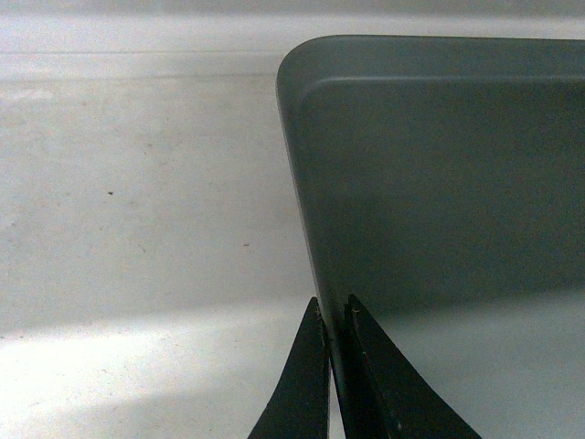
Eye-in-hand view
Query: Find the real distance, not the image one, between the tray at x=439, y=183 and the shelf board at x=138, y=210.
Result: About 16.8 centimetres.
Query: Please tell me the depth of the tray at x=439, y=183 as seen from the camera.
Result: About 14.0 centimetres.
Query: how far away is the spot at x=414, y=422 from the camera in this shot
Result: About 6.1 centimetres.
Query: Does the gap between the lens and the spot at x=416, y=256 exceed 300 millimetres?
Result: No.
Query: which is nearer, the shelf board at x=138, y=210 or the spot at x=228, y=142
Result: The shelf board at x=138, y=210.
